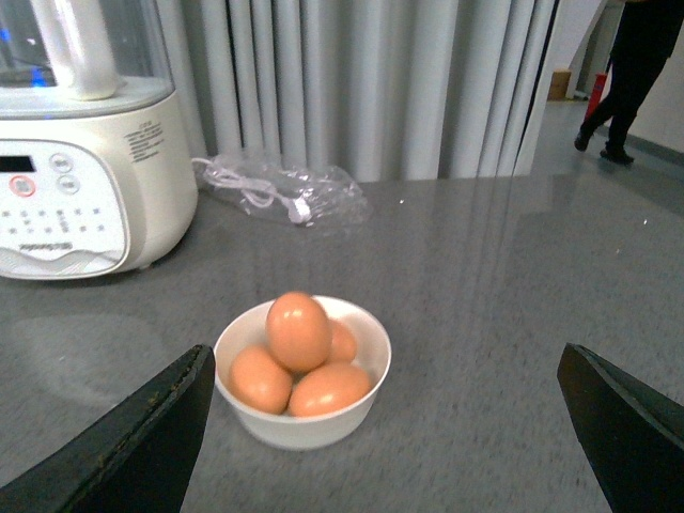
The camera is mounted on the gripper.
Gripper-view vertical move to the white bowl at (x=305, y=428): down
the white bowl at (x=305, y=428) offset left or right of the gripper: left 3.0 cm
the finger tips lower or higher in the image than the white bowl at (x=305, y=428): higher
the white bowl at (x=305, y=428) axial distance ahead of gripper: 8.6 cm
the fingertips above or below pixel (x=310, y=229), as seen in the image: below
